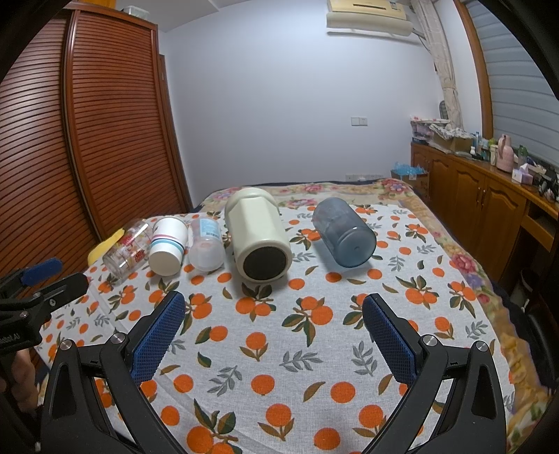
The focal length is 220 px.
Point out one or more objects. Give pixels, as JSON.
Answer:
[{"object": "wooden sideboard", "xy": [489, 206]}]

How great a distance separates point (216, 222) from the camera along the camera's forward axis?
343 millimetres

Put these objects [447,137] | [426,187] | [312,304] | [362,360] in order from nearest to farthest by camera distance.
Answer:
1. [362,360]
2. [312,304]
3. [447,137]
4. [426,187]

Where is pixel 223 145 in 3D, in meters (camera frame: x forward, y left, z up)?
(2.119, 0.532, 0.922)

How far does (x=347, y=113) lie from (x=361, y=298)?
2.108 metres

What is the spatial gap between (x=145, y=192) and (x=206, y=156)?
132.7 cm

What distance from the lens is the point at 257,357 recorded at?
0.589 ft

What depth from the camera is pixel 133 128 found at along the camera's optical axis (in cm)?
88.2

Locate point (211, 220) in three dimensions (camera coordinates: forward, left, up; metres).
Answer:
(0.342, 0.101, 0.019)

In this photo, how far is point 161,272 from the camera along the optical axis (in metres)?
0.295

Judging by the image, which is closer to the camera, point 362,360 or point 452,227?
point 362,360

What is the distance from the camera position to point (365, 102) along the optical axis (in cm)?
171.2

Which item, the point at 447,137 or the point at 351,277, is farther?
the point at 447,137

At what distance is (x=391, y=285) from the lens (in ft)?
0.766

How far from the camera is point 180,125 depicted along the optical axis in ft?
6.689

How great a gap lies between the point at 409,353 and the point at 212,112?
239.9cm

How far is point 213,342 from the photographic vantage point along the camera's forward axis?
19.8cm

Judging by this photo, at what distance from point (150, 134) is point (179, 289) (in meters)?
1.167
